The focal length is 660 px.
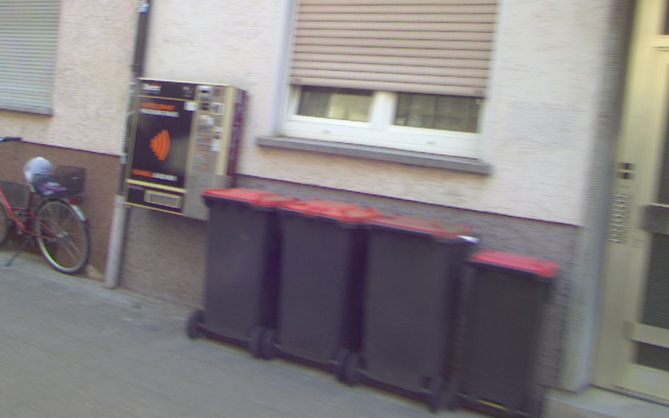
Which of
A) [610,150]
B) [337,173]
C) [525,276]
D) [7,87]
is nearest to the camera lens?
[525,276]

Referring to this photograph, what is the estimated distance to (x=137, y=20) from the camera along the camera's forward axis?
562cm

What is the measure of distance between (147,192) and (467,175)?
2512 millimetres

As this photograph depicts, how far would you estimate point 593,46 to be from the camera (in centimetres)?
418

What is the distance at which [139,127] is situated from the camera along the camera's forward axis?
5.32 metres

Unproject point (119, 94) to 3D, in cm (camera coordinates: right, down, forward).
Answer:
(-194, -99, 572)

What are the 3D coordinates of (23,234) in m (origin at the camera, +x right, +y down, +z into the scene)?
(-2.91, 0.24, 5.91)

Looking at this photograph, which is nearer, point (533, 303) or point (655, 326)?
point (533, 303)

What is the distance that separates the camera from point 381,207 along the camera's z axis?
4723mm

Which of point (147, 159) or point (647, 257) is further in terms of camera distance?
point (147, 159)

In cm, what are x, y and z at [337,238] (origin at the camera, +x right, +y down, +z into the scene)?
(1, 17, 414)

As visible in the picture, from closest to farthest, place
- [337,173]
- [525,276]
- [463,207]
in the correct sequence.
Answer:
[525,276] → [463,207] → [337,173]

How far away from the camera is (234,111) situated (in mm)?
5041

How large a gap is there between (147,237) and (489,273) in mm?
3022

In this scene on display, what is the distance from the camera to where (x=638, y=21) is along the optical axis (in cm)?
421

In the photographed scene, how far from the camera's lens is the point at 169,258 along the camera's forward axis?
5.50m

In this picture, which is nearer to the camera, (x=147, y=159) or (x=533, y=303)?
(x=533, y=303)

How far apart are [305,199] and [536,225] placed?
5.32 feet

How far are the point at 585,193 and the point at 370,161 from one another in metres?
1.37

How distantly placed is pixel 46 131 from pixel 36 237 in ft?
3.47

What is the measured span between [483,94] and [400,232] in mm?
1292

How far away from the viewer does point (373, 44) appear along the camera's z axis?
4.90 m

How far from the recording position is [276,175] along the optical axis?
5067 mm
